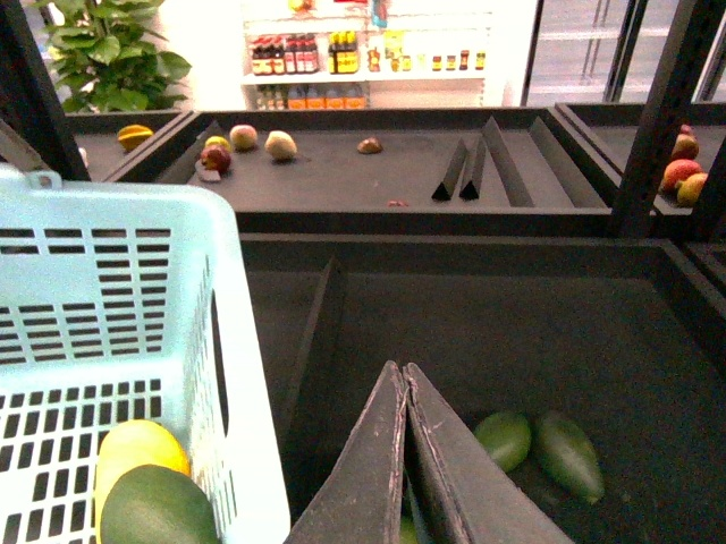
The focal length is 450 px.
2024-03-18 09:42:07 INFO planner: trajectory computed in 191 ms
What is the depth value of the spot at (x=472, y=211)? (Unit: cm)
Estimated at 86.5 centimetres.
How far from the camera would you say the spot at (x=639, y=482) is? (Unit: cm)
Somewhere near 48.8 centimetres.
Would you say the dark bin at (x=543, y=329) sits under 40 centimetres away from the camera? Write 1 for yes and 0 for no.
0
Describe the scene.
Dark, mostly empty bins hold a few scattered fruits or vegetables, and a pale blue-green basket on the left holds a yellow item and a dark green one. Grey gripper fingers reach in from the bottom of the picture. Behind the bins are a leafy plant and a bright white shelf with bottles and other goods.
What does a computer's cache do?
It keeps frequently used data close at hand so it can be accessed faster.
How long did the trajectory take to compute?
It took 191 ms to compute.
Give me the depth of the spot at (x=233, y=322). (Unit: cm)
The spot at (x=233, y=322) sits about 28.3 centimetres away.
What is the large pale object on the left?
Basket
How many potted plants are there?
There is one leafy green plant, at the top left.
